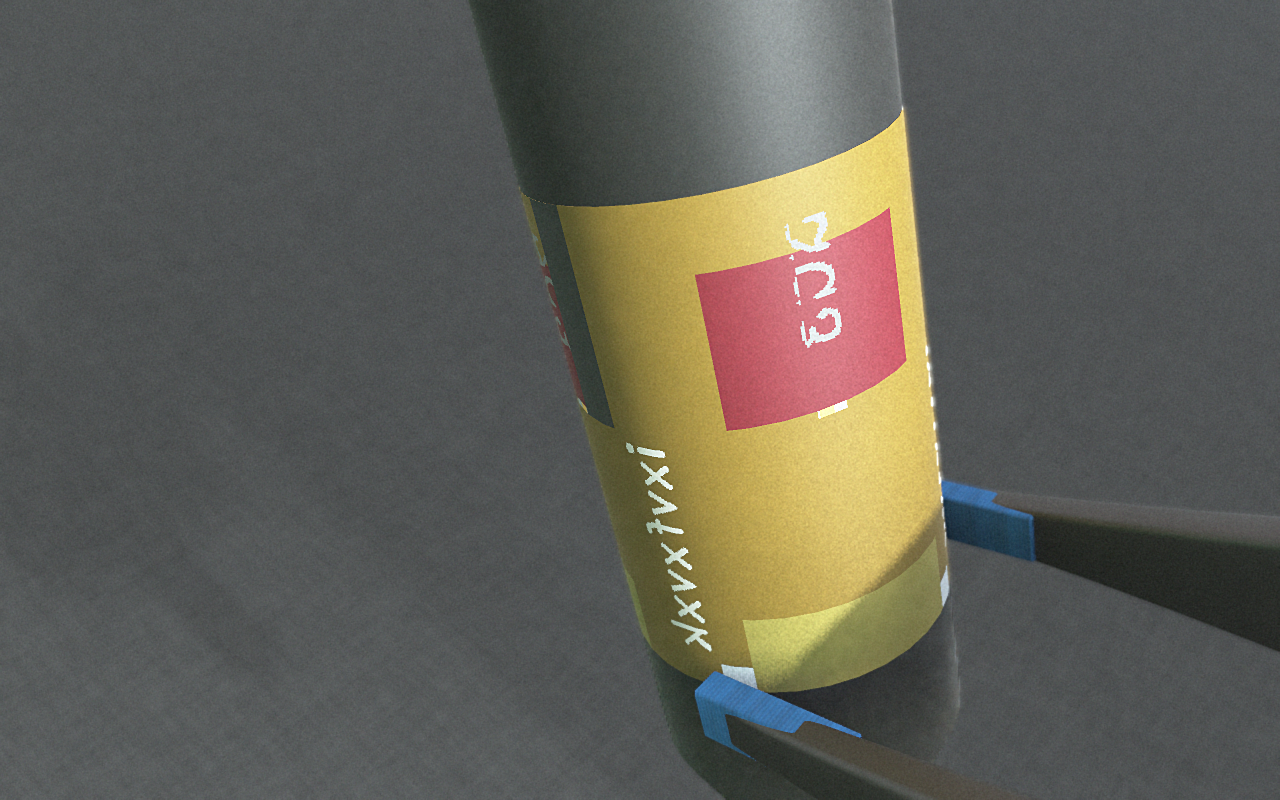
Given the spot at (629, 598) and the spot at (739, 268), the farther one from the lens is the spot at (629, 598).
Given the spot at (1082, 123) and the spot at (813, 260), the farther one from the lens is the spot at (1082, 123).
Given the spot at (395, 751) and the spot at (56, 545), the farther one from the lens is the spot at (56, 545).
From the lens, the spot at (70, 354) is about 0.92 m away.
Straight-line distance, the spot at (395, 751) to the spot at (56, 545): 0.31 m.
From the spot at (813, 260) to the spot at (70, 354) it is 0.92 m.
